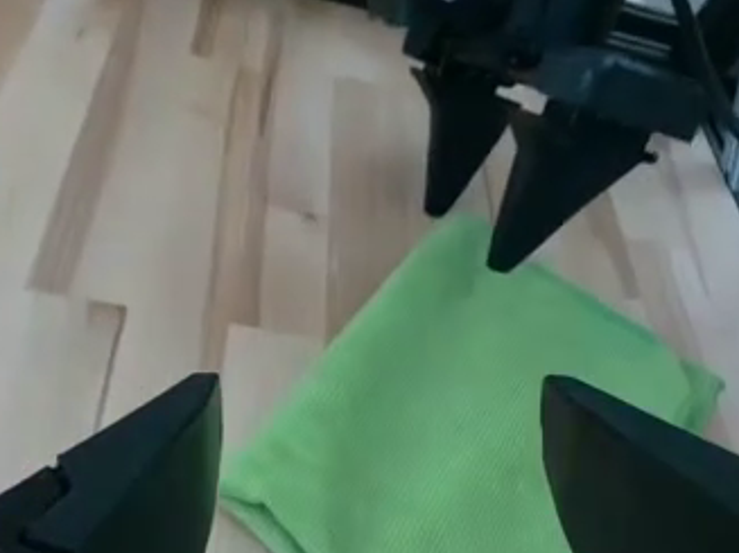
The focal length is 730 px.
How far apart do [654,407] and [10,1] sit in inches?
16.11

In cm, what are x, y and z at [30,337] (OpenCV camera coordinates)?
(-13.6, 2.4, 28.4)

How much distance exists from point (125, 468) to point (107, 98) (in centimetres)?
34.6

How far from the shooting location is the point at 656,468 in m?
0.078

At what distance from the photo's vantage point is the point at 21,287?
0.296m

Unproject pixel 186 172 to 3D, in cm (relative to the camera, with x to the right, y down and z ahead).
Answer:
(-9.3, -5.2, 36.4)

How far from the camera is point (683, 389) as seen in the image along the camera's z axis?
0.375 metres

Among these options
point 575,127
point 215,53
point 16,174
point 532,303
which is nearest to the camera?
point 575,127

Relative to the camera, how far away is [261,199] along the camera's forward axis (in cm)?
36.8

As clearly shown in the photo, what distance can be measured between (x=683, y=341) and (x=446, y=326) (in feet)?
0.445

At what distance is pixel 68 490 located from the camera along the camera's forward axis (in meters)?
0.067

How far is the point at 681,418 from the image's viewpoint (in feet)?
1.192

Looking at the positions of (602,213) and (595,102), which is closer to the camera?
(595,102)

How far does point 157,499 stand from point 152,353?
232 millimetres

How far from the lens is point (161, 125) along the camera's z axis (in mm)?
379

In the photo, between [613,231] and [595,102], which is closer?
[595,102]

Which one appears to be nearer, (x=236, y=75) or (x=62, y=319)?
(x=62, y=319)

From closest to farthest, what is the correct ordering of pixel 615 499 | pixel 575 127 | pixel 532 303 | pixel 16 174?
pixel 615 499 < pixel 575 127 < pixel 16 174 < pixel 532 303

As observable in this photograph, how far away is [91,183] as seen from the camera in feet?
1.116

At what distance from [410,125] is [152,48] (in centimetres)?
15.7

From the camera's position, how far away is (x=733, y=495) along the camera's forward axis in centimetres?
7.1

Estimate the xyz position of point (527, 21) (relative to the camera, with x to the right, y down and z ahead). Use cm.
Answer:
(6.4, -10.4, 30.3)

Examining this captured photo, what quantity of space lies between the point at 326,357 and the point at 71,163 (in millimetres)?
156
